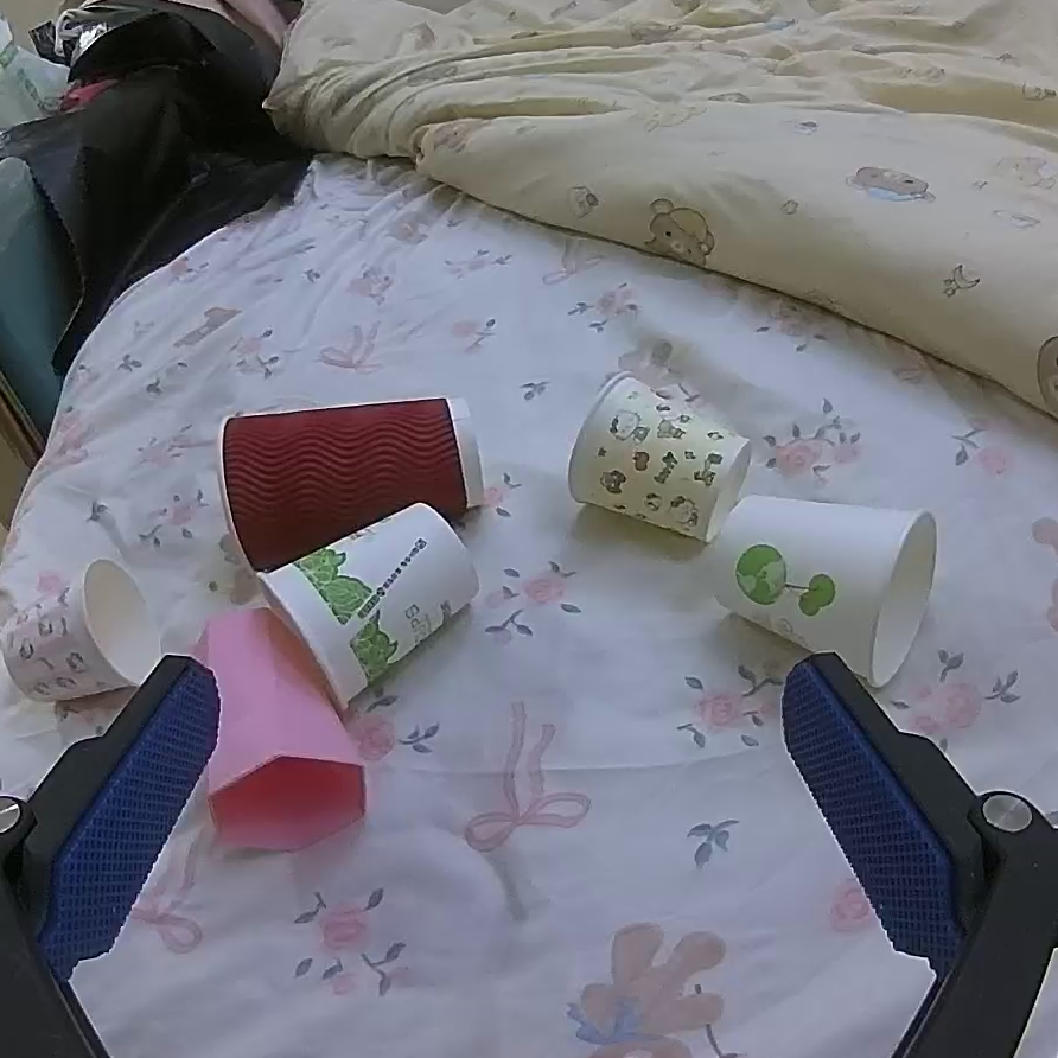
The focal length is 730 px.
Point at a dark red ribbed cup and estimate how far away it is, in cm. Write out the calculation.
Position in the image: (301, 476)
Edges: (224, 498), (476, 448)
Size in the image = sqrt((476 - 224)^2 + (498 - 448)^2) = 257 px
True size: about 13.0 cm
Distance from the camera = focal length * true size / size in the image = 730 * 13.0 / 257 = 36.9 cm
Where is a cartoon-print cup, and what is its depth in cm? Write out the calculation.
Position in the image: (657, 459)
Edges: (637, 519), (682, 401)
Size in the image = sqrt((682 - 637)^2 + (519 - 401)^2) = 126 px
True size: about 6.0 cm
Distance from the camera = focal length * true size / size in the image = 730 * 6.0 / 126 = 34.8 cm
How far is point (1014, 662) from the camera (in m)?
0.242
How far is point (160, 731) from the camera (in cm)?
9.1
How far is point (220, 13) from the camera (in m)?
1.032
